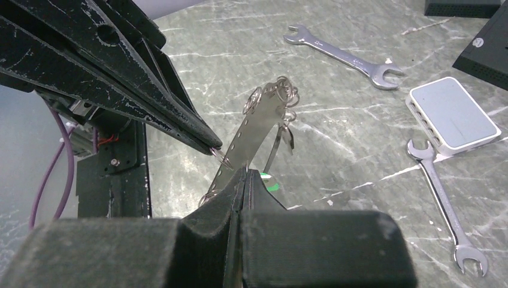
the white multi-port box near (459,126) breadth = 77 millimetres
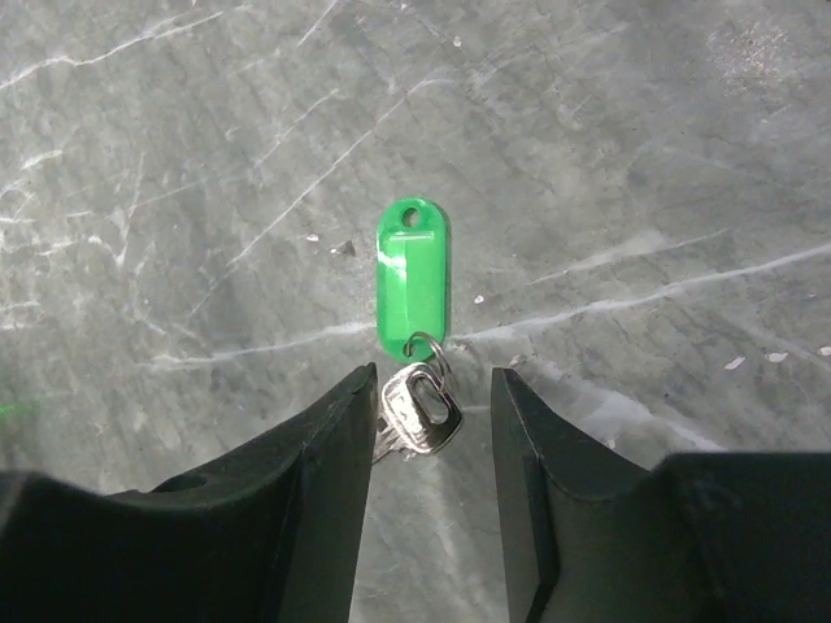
the green-tagged key near (413,232) breadth = 22 millimetres
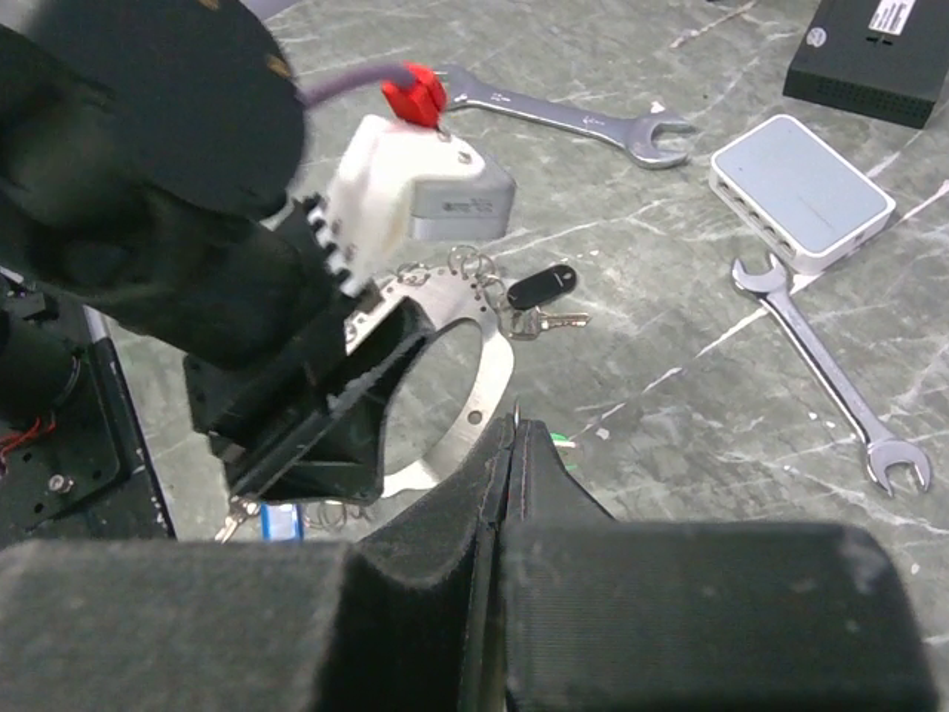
the small white box near (785,181) breadth = 72 millimetres
